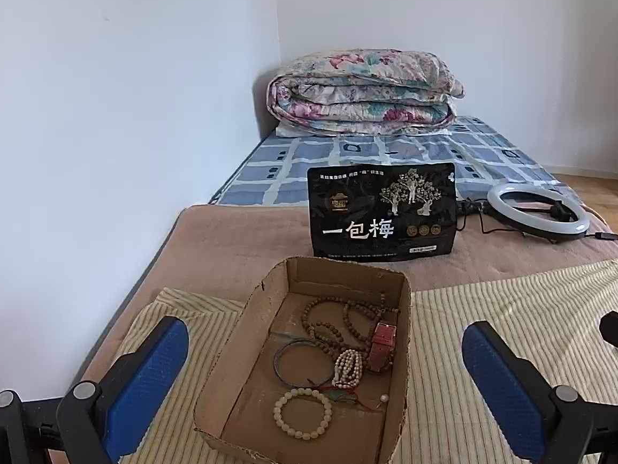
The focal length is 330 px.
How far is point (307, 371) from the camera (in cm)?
34.5
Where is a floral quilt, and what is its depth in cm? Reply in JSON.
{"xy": [358, 90], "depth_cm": 114.6}
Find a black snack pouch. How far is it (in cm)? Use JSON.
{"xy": [367, 211], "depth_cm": 51.1}
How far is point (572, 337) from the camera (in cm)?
33.7
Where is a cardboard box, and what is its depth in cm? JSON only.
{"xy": [233, 417], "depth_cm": 29.0}
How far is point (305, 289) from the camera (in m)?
0.450
